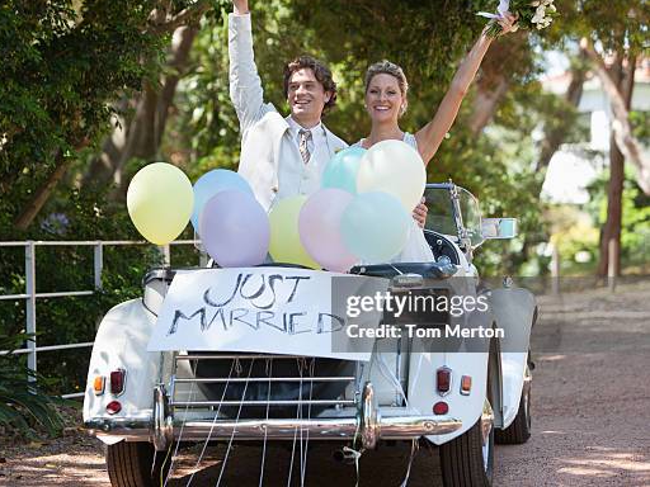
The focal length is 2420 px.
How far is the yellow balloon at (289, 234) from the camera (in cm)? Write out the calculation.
Endpoints: (293, 196), (308, 268)
Physical size ≈ 36.1 cm
Apparent size = sqrt((308 - 293)^2 + (268 - 196)^2) = 74 px
Depth = focal length * physical size / apparent size = 2420 * 36.1 / 74 = 1180.6 cm
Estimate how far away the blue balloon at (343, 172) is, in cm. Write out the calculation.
Endpoints: (357, 145), (346, 191)
Physical size ≈ 23.1 cm
Apparent size = sqrt((357 - 346)^2 + (191 - 145)^2) = 47 px
Depth = focal length * physical size / apparent size = 2420 * 23.1 / 47 = 1189.4 cm
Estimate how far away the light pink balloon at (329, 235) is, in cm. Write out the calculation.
Endpoints: (323, 188), (329, 271)
Physical size ≈ 39.1 cm
Apparent size = sqrt((329 - 323)^2 + (271 - 188)^2) = 83 px
Depth = focal length * physical size / apparent size = 2420 * 39.1 / 83 = 1140.0 cm
